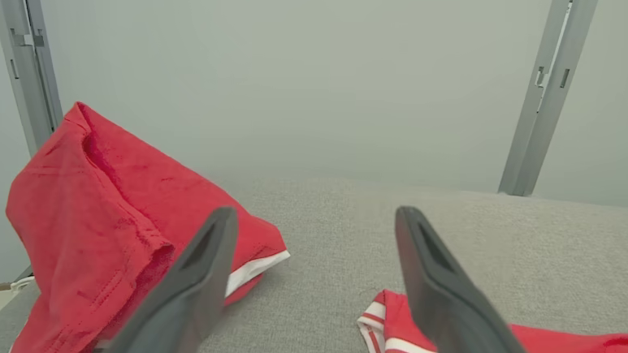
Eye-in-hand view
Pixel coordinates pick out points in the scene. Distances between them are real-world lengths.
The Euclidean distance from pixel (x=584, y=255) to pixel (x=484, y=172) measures 45 cm.
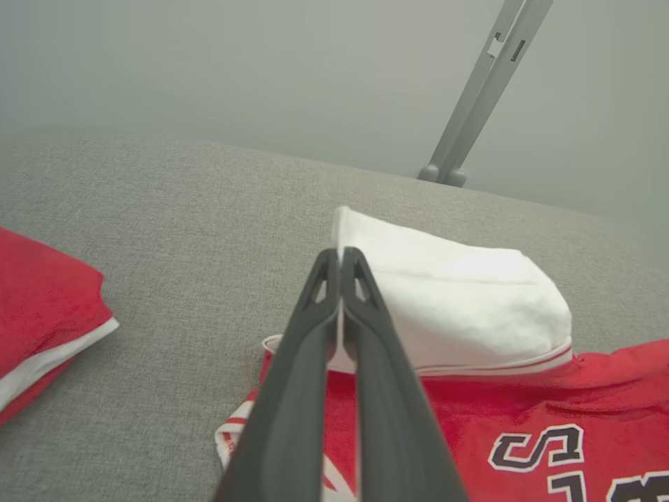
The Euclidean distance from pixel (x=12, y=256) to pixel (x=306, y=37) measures 53 cm.
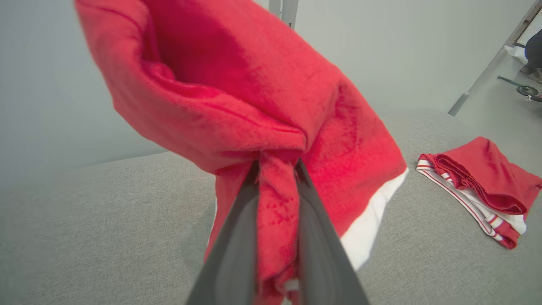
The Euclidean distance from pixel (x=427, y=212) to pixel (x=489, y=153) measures 23 cm.
